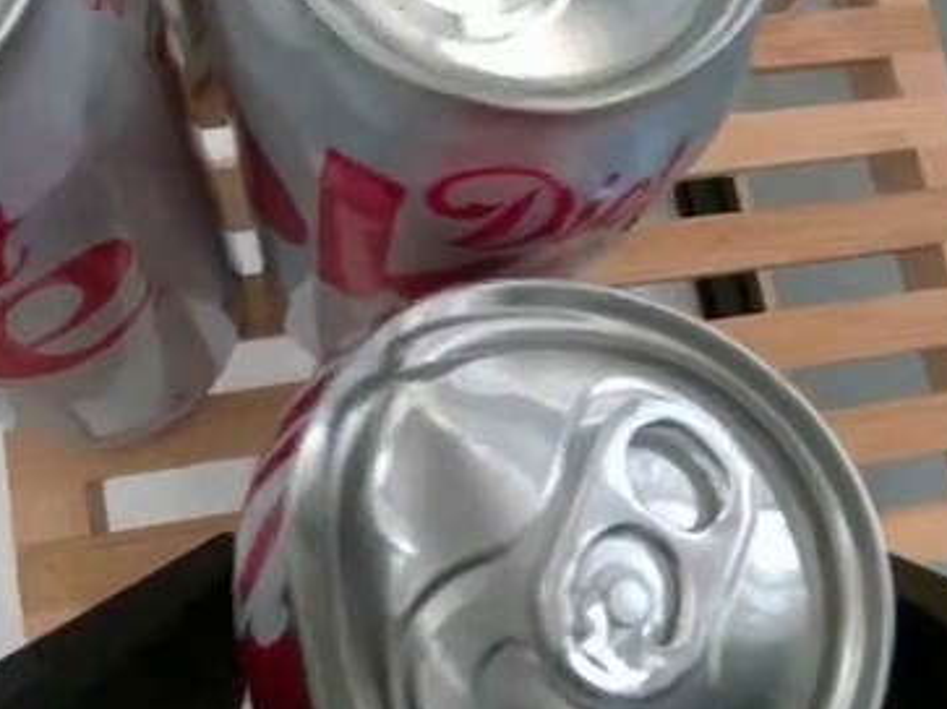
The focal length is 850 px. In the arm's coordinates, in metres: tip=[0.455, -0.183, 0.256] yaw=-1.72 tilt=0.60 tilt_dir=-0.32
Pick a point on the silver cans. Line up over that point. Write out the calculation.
Silver cans: pixel (468, 126)
Going straight down, the gripper lands at: (523, 580)
Offset right in the picture ≈ -0.013 m
Offset up in the picture ≈ 0.040 m
Picture right, in the arm's axes = (cos(yaw), sin(yaw)) = (cos(-1.72), sin(-1.72)) = (-0.149, -0.989)
Picture up, in the arm's axes = (-sin(yaw), cos(yaw)) = (0.989, -0.149)
Move = offset right × picture right + offset up × picture up = -0.013 × (-0.149, -0.989) + 0.040 × (0.989, -0.149) = (0.041, 0.007) m
New position = tip + move = (0.455, -0.183) + (0.041, 0.007) = (0.496, -0.176) m
Distance to move = √(0.041² + 0.007²) = 0.042 m
Lined up already (within 0.02 m)? 0.042 ≥ 0.02, so no
